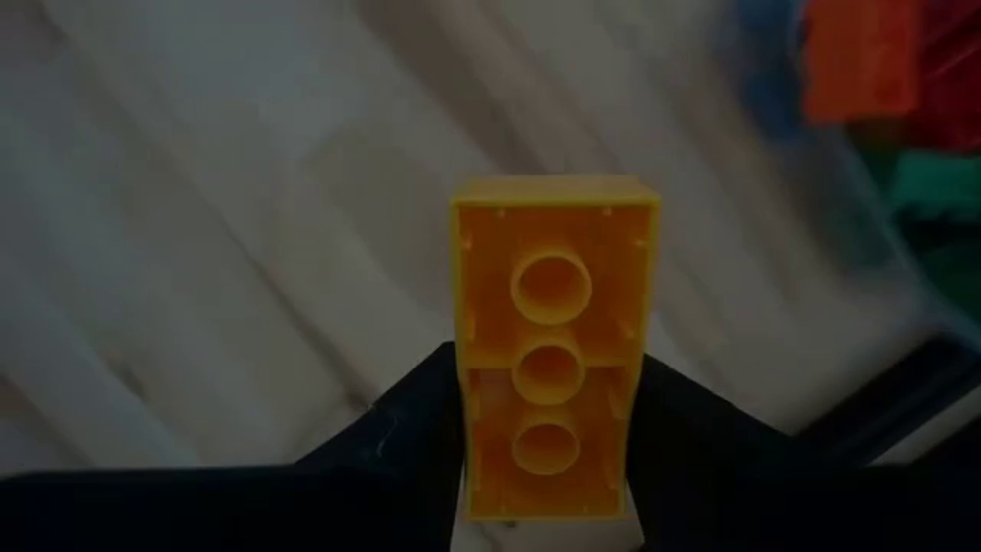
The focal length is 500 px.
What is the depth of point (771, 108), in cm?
23.7
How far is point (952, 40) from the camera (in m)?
0.168
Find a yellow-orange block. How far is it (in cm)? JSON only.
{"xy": [554, 232], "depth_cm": 8.2}
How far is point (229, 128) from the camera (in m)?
0.229
